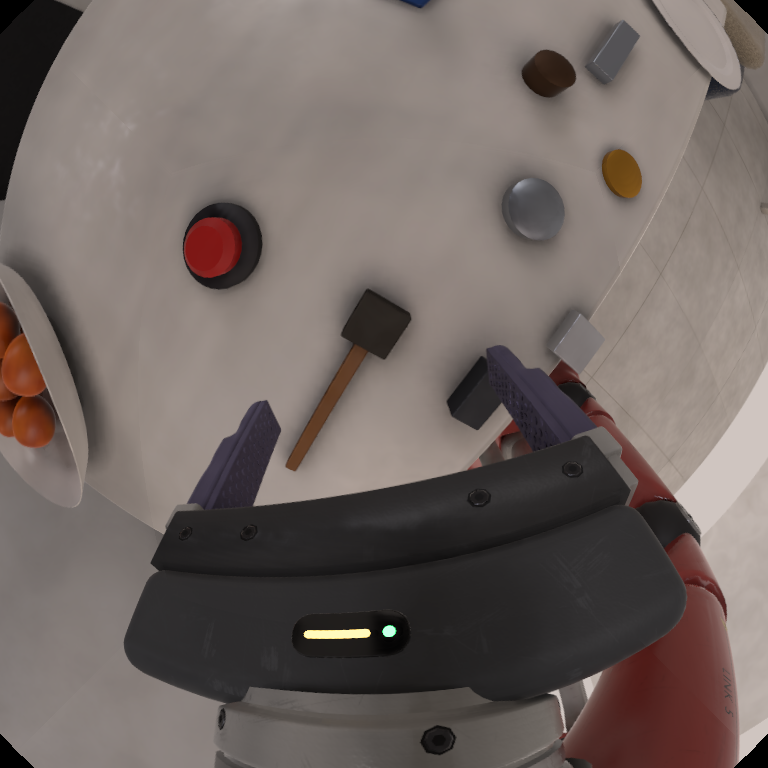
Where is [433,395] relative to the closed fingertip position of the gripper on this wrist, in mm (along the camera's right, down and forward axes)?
(53, 8, 159)

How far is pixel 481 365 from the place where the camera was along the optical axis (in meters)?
0.28

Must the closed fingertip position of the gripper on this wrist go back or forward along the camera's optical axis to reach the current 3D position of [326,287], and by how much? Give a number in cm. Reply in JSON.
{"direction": "forward", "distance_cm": 10.9}

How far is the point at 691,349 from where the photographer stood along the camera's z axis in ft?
3.61

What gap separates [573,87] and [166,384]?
539mm

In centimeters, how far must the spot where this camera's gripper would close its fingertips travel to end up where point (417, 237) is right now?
15.9

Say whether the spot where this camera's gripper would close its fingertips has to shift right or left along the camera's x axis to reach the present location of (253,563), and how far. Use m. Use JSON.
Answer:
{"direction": "left", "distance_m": 0.023}

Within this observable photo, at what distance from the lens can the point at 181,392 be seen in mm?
308

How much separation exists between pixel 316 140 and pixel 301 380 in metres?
0.23

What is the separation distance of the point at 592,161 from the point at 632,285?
1168 mm

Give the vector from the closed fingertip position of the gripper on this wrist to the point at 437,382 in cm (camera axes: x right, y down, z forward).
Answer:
(5.6, -0.5, 15.3)

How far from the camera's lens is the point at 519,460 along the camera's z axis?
6.2cm

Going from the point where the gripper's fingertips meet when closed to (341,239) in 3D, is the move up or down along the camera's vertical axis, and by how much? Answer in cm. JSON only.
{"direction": "up", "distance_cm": 12.6}

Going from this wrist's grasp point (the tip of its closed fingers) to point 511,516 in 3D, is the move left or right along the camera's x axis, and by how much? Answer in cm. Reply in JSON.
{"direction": "right", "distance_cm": 2.7}

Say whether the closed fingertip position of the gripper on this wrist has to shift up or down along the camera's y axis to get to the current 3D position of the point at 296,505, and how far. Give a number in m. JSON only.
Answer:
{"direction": "down", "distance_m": 0.024}

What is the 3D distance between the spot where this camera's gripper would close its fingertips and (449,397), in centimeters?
17.2

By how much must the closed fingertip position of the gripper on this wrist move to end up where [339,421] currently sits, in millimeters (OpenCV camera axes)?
(-43, 36, 172)

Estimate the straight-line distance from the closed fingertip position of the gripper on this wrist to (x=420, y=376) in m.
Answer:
0.15

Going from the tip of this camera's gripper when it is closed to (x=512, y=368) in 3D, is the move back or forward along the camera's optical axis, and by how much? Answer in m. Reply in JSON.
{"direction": "back", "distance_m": 0.032}

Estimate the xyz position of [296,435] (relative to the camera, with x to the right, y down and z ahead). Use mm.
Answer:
(-97, 57, 333)
